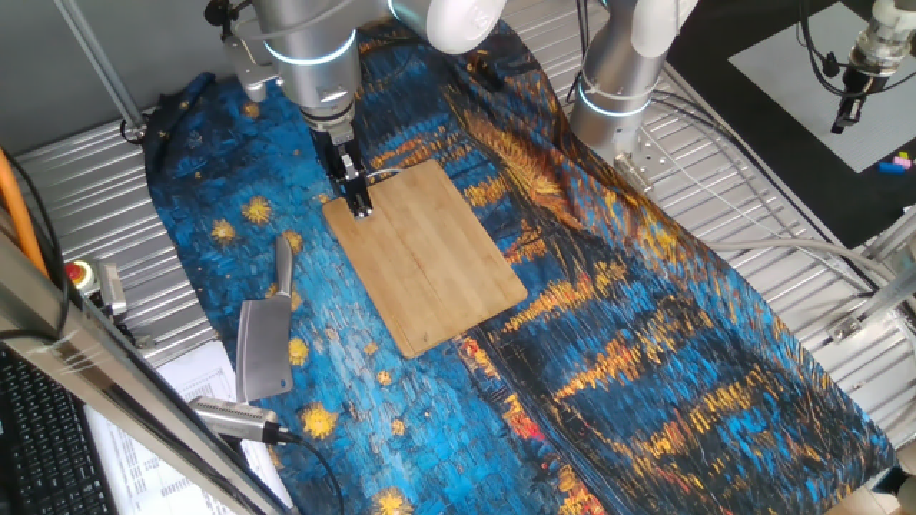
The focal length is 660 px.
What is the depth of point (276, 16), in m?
0.656
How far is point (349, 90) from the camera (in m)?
0.772
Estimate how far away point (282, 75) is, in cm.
73.8
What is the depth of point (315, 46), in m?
0.690
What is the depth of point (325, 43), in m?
0.693
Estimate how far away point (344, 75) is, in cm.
74.5
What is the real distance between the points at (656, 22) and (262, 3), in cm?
55.1
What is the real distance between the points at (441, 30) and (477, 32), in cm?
4.6
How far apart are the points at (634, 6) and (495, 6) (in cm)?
33.3
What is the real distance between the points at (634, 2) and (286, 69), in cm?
49.2
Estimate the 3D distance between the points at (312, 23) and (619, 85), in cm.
55.9
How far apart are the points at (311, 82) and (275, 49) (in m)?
0.051
